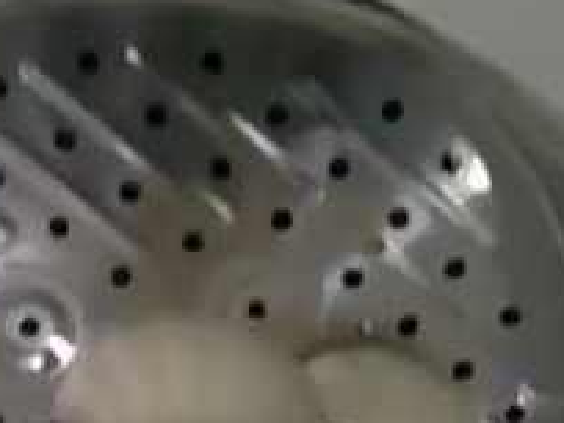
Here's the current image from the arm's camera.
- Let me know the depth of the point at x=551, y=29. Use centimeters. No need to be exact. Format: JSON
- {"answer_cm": 43}
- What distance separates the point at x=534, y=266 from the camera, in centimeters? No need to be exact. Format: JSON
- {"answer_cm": 29}
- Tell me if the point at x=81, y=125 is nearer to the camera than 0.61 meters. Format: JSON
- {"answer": true}
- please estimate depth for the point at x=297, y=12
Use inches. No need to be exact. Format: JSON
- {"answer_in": 8}
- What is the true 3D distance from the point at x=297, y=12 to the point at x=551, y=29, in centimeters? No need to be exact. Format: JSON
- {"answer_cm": 26}
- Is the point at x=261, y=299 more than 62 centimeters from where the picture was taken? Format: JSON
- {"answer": false}
